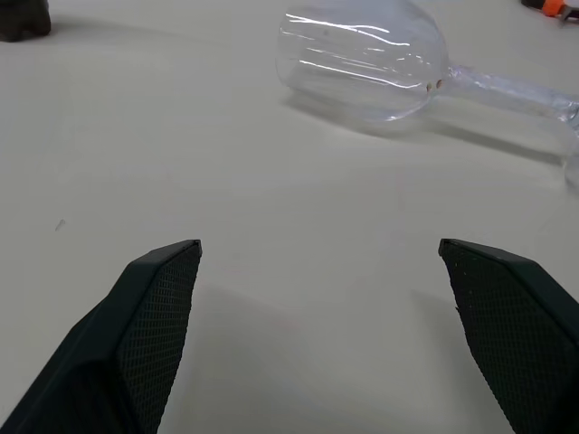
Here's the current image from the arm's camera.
Query: How far from the camera would you say pixel <547, 334> is?
[a] 3.6 centimetres
[b] 6.2 centimetres
Result: b
Query: Tell me the distance from the viewpoint to pixel <517, 309>.
[a] 6.9 centimetres
[b] 3.5 centimetres
Result: a
Query: Is pixel <529, 383> farther from the camera than pixel <477, 246>?
[a] No
[b] Yes
Result: a
Query: Give an estimate of the distance between pixel <547, 334> and pixel <431, 128>.
[a] 9.3 centimetres
[b] 18.6 centimetres
Result: b
Query: How far does the camera sit from pixel <489, 359>?
[a] 7.8 centimetres
[b] 11.6 centimetres
Result: a
